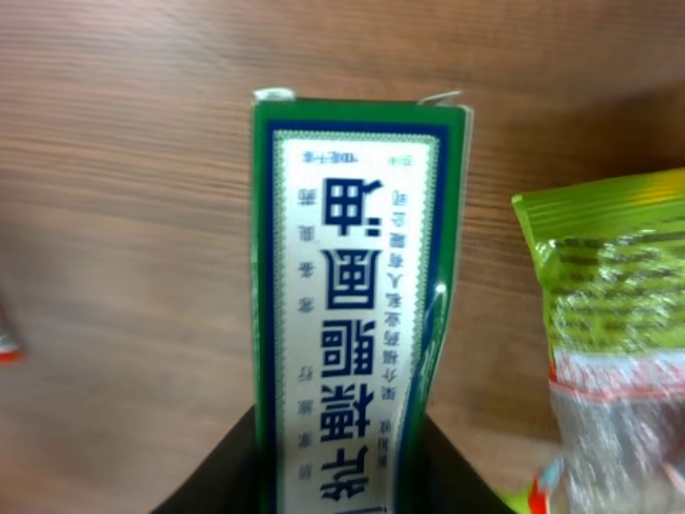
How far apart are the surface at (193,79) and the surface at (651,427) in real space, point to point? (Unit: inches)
Straight line: 7.5 in.

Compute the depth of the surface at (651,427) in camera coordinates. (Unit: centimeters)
It's about 13.5 cm away.

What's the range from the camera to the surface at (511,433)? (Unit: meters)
Depth: 0.211 m.

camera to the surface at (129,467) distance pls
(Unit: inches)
11.2 in from the camera.

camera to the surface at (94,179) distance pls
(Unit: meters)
It's roughly 0.198 m from the lens.

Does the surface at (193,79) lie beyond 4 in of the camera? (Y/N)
Y

